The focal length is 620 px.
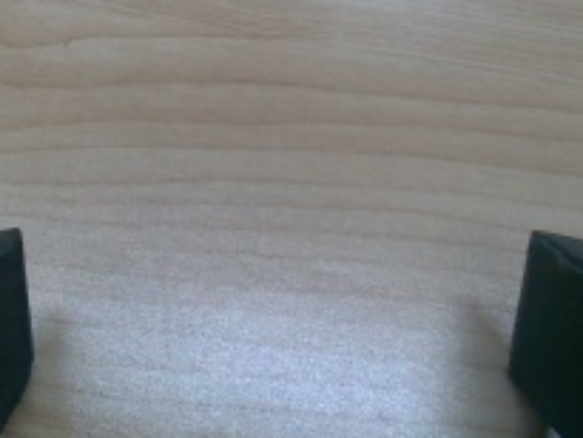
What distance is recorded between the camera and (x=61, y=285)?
0.109 metres

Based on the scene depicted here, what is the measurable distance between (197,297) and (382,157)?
0.048 meters

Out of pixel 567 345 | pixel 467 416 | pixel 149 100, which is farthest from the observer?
pixel 149 100

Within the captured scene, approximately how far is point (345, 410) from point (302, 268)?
2.7 centimetres

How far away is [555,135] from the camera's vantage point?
0.138 m

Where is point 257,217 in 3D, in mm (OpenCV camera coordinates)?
(-7, 0, 120)

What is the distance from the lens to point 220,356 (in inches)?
4.18

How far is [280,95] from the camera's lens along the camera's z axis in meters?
0.135

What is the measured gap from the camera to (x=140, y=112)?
12.9cm

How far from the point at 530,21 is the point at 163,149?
0.303ft

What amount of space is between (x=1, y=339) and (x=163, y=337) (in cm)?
3.4

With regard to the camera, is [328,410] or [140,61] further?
[140,61]

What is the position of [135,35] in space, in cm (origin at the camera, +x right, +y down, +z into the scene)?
(-3.6, -4.2, 13.8)

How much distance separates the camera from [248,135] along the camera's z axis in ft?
0.424

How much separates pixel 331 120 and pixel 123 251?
5.2 cm

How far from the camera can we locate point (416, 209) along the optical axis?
0.125 m

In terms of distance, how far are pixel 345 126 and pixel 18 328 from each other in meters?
0.079

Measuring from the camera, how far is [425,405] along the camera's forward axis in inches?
4.20

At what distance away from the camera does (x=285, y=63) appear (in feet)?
0.457

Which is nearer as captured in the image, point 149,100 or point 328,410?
point 328,410

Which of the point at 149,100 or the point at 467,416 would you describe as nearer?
the point at 467,416

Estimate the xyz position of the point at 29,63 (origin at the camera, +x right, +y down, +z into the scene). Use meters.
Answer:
(-0.058, -0.034, 0.131)

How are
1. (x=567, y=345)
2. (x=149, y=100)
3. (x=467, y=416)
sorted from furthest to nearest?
1. (x=149, y=100)
2. (x=467, y=416)
3. (x=567, y=345)
